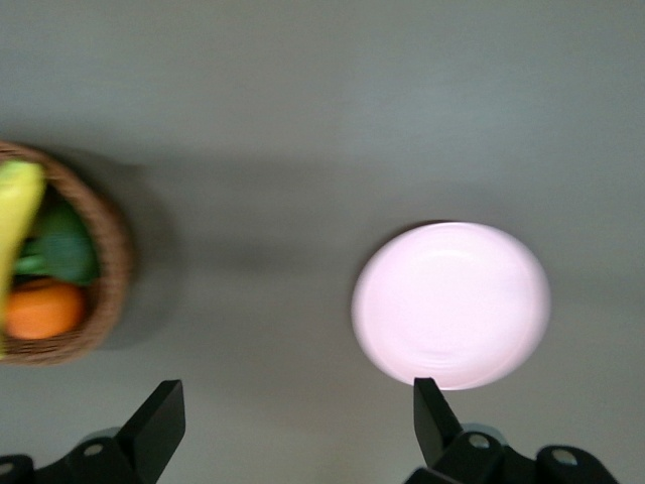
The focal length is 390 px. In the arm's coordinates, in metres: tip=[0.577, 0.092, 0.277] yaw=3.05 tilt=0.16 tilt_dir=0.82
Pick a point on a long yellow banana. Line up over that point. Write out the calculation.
Long yellow banana: at (23, 184)
Spot straight below the gripper: (337, 236)
Gap right in the image: about -0.269 m
Gap up in the image: about 0.070 m
Image right, in the arm's axes = (cos(yaw), sin(yaw)) = (cos(3.05), sin(3.05)) = (-0.996, 0.091)
Image up, in the arm's axes = (-sin(yaw), cos(yaw)) = (-0.091, -0.996)
Move = gap right * image right + gap up * image up = -0.269 * (-0.996, 0.091) + 0.070 * (-0.091, -0.996) = (0.262, -0.094) m
New position = tip + move = (0.577, 0.092) + (0.262, -0.094) = (0.839, -0.002) m
Length of the move = sqrt(0.262^2 + (-0.094)^2) = 0.278 m
Lined up before the move (within 0.02 m)? 0.278 >= 0.02, so no
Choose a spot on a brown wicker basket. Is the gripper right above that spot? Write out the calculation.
Brown wicker basket: at (104, 222)
Spot straight below the gripper: (337, 236)
Gap right in the image: about -0.223 m
Gap up in the image: about 0.029 m
Image right, in the arm's axes = (cos(yaw), sin(yaw)) = (cos(3.05), sin(3.05)) = (-0.996, 0.091)
Image up, in the arm's axes = (-sin(yaw), cos(yaw)) = (-0.091, -0.996)
Move = gap right * image right + gap up * image up = -0.223 * (-0.996, 0.091) + 0.029 * (-0.091, -0.996) = (0.219, -0.049) m
New position = tip + move = (0.577, 0.092) + (0.219, -0.049) = (0.796, 0.043) m
Length of the move = sqrt(0.219^2 + (-0.049)^2) = 0.224 m
Lined up (within 0.02 m)? 0.224 >= 0.02, so no
